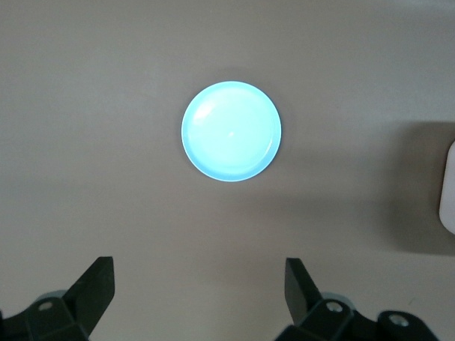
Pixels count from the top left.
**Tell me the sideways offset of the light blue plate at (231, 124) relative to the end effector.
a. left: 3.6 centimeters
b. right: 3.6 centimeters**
b

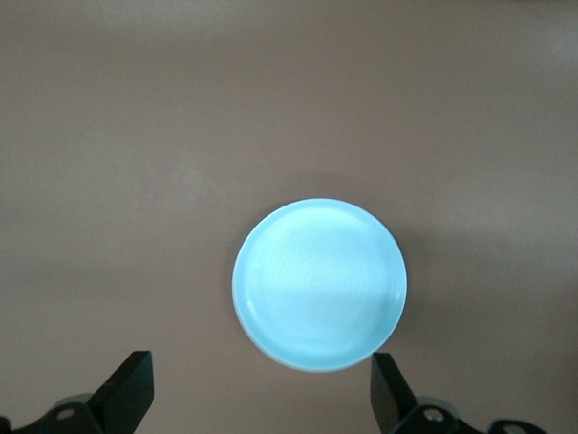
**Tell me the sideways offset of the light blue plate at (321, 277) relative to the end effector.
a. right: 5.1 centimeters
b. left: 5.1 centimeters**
a

